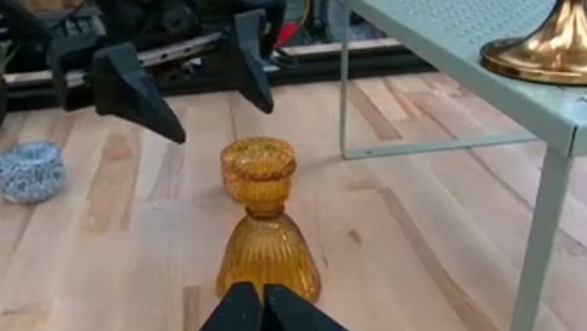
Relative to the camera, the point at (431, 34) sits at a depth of 34.5 cm.
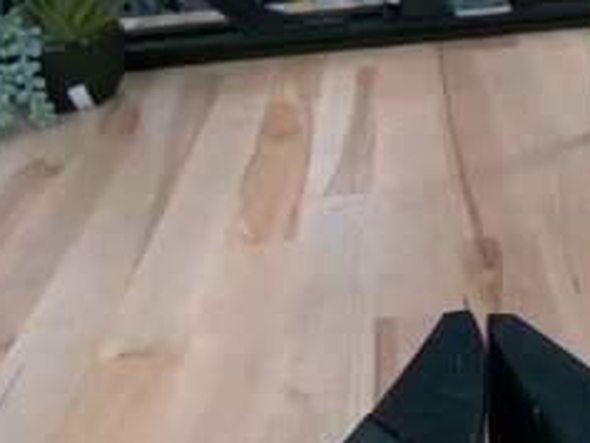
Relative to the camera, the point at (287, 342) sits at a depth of 38.3 cm.
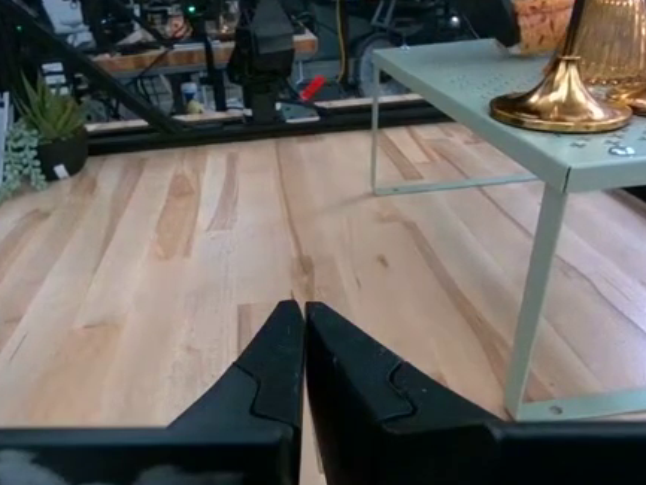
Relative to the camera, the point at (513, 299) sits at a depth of 38.4 cm.
